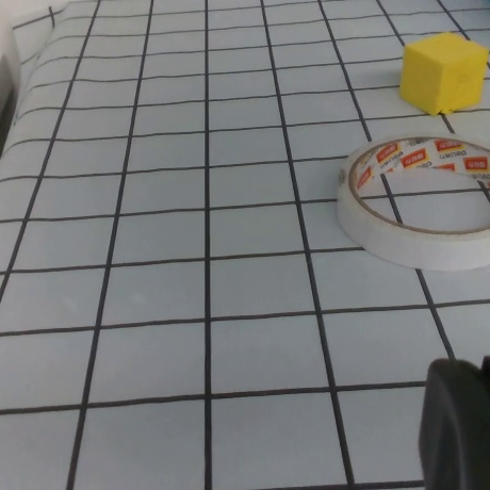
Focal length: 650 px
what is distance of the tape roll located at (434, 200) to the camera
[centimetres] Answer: I'd estimate 34 centimetres.
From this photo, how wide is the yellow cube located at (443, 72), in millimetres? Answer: I'd put it at 49 millimetres.
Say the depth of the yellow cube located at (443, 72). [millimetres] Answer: I'd estimate 388 millimetres.
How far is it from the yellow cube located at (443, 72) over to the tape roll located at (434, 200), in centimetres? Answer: That's roughly 9 centimetres.
